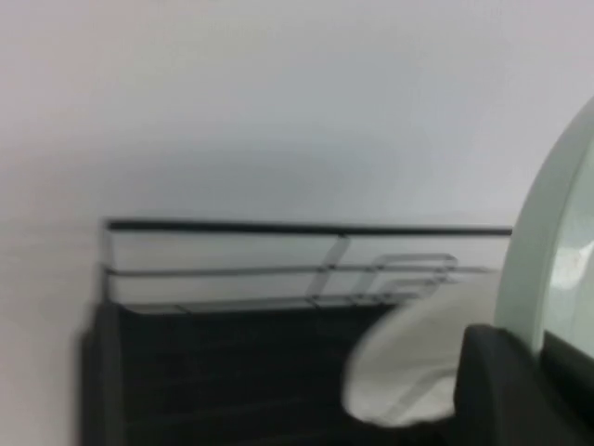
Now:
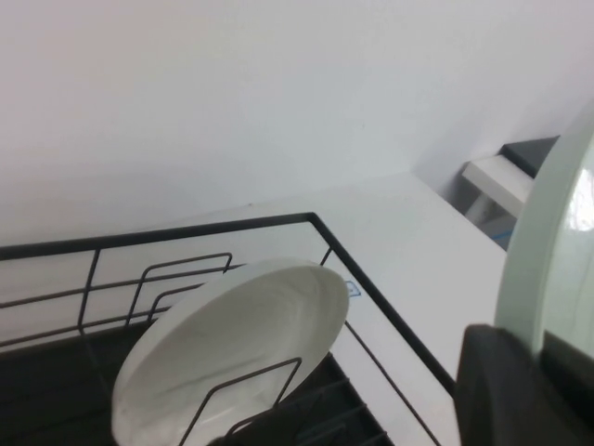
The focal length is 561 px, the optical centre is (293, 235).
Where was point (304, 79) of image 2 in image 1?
[513, 95]
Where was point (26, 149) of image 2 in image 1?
[260, 139]
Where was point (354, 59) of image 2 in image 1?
[566, 78]
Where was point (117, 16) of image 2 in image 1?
[363, 29]
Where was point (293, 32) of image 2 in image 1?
[513, 50]
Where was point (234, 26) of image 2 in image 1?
[460, 41]
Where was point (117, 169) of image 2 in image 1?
[326, 165]
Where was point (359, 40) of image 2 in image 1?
[576, 61]
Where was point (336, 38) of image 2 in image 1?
[553, 57]
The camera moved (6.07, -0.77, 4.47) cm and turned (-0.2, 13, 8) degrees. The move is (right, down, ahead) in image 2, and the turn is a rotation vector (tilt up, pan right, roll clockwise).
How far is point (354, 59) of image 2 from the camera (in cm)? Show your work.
In image 1: (566, 78)
Lens distortion: small
With the camera's turn undone = (566, 78) rotated by (0.2, -13, -8) degrees = (400, 62)
Disparity in x = 400 - 354 = 46 px
Pixels from centre = 400 - 293 = 107 px
Depth = (focal length * move right - pixels from centre * move ahead) / disparity = (561 * 6.07 - 107 * 4.47) / 46 = (3405.27 - 478.29) / 46 = 2926.98 / 46 = 63.6 cm
